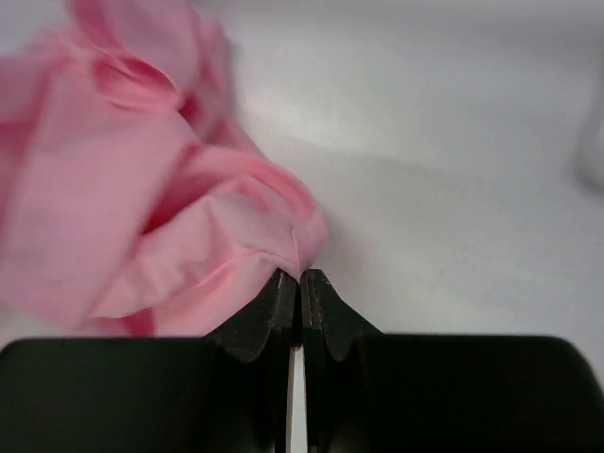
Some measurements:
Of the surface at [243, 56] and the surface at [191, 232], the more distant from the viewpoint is the surface at [243, 56].
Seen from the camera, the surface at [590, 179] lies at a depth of 20.4cm.
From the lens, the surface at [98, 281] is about 20.9cm away.
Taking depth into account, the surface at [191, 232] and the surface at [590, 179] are 21.8cm apart.
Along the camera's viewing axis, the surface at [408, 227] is 22.5cm out.
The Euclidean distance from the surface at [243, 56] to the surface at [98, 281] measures 16.8cm.
